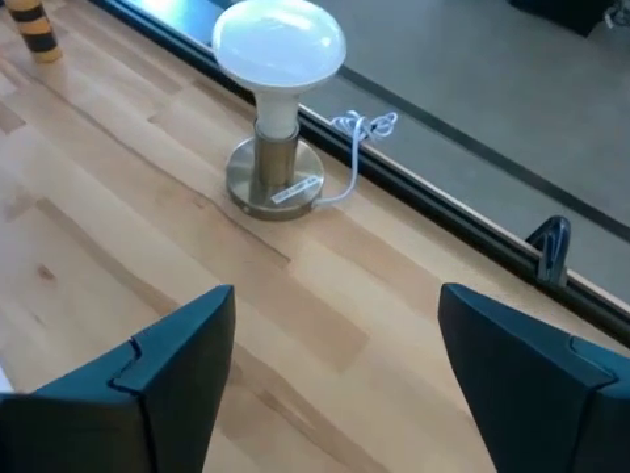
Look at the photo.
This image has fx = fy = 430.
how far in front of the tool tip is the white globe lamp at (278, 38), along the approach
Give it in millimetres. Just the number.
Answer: 223
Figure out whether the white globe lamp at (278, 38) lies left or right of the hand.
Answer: left
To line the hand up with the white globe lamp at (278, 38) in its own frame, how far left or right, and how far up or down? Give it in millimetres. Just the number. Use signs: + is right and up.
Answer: (-31, 77)
